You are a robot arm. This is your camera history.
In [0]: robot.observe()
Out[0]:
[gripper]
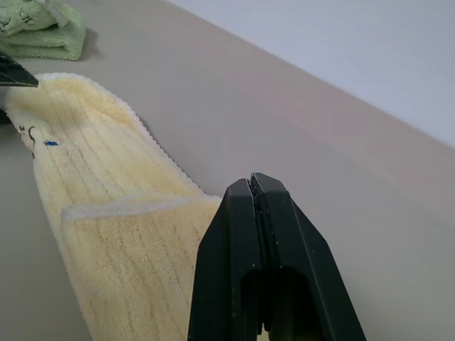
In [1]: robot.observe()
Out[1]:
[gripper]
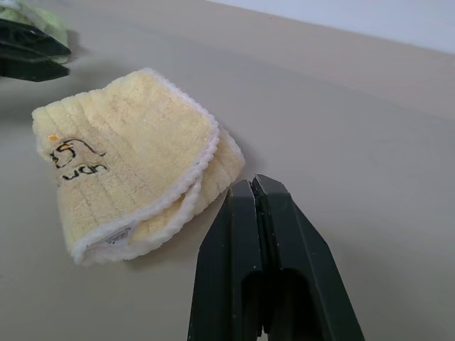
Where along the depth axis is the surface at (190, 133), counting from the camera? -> 19.8 cm
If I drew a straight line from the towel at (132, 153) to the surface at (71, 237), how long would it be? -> 7.2 cm
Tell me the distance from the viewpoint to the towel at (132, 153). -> 20.0 cm
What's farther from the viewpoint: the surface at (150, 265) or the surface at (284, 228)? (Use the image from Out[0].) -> The surface at (150, 265)
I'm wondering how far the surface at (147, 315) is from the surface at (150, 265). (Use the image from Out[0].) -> 2.3 cm
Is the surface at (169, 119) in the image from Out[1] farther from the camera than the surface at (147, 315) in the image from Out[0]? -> Yes
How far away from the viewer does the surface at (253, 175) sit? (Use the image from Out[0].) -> 9.4 cm
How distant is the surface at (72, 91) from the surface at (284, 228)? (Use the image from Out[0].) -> 28.0 cm
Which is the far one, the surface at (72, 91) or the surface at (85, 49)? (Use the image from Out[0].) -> The surface at (85, 49)
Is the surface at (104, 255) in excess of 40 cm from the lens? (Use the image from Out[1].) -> No
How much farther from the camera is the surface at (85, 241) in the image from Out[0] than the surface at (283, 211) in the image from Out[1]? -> 7.7 cm
